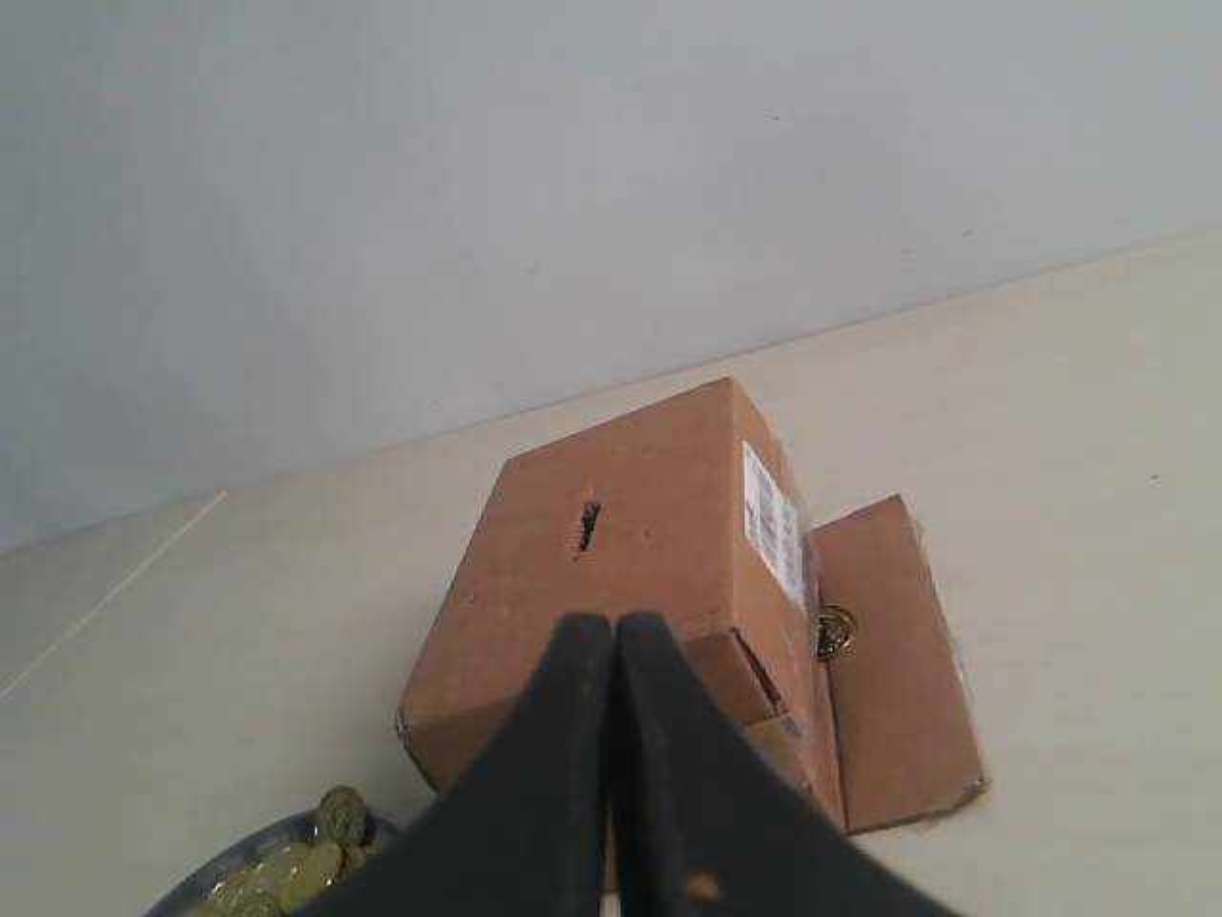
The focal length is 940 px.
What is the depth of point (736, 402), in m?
0.433
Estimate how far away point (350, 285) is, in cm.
79.3
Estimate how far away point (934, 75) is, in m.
0.559
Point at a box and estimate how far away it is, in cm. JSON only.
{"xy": [663, 507], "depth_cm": 37.6}
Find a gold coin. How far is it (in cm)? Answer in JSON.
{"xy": [340, 820], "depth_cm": 45.8}
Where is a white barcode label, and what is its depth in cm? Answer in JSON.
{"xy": [774, 533], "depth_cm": 37.9}
